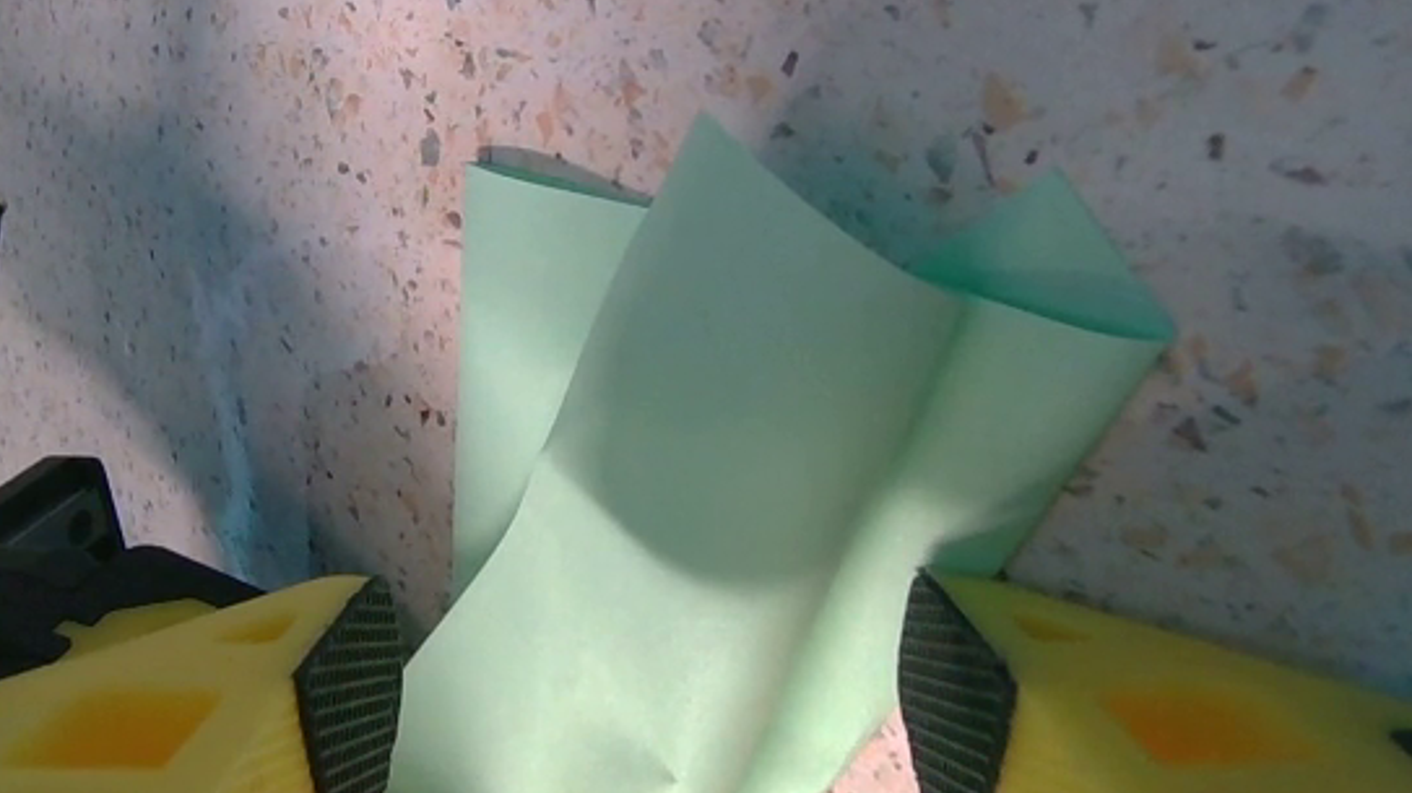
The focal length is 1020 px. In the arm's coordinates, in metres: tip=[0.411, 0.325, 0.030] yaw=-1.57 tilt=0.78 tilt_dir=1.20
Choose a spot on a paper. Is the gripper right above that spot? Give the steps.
Paper: at (726, 422)
Spot straight below the gripper: (719, 585)
Gap right in the picture ≈ 0.000 m
Gap up in the picture ≈ 0.016 m
Picture right, in the arm's axes = (cos(yaw), sin(yaw)) = (cos(-1.57), sin(-1.57)) = (0.001, -1.000)
Picture up, in the arm's axes = (-sin(yaw), cos(yaw)) = (1.000, 0.001)
Move = gap right × picture right + gap up × picture up = 0.000 × (0.001, -1.000) + 0.016 × (1.000, 0.001) = (0.016, 0.000) m
New position = tip + move = (0.411, 0.325) + (0.016, 0.000) = (0.427, 0.325) m
Distance to move = √(0.016² + 0.000²) = 0.016 m
Lined up (within 0.02 m)? 0.016 < 0.02, so yes
